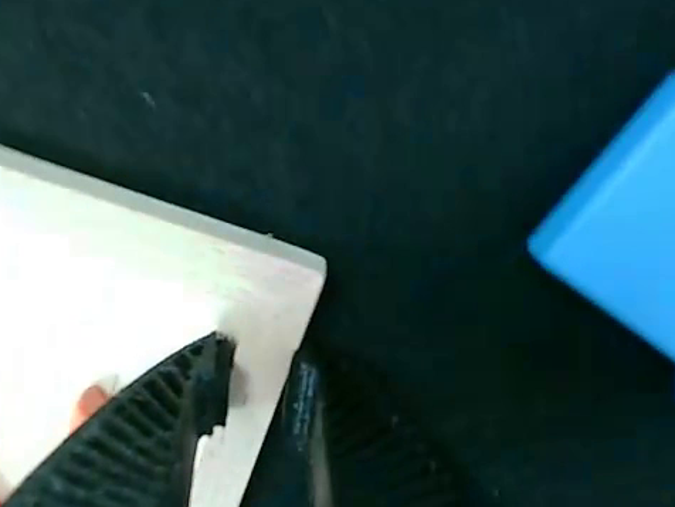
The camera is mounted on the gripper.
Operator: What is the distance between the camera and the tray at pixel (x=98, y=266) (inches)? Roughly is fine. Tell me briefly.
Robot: Along the camera's viewing axis, the tray at pixel (x=98, y=266) is 4 inches out.
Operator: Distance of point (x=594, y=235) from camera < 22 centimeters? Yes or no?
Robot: Yes
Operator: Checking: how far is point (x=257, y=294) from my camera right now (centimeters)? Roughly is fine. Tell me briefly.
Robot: The estimated depth of point (x=257, y=294) from the camera is 11 centimeters.
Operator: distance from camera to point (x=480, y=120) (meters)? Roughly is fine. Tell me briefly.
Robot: From where the picture was taken, point (x=480, y=120) is about 0.11 meters away.
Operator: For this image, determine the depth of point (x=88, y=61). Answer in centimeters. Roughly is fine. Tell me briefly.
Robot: From the viewpoint of this photo, point (x=88, y=61) is 10 centimeters away.
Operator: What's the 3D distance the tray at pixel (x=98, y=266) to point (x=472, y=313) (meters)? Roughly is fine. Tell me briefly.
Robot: Taking depth into account, the tray at pixel (x=98, y=266) and point (x=472, y=313) are 0.07 meters apart.
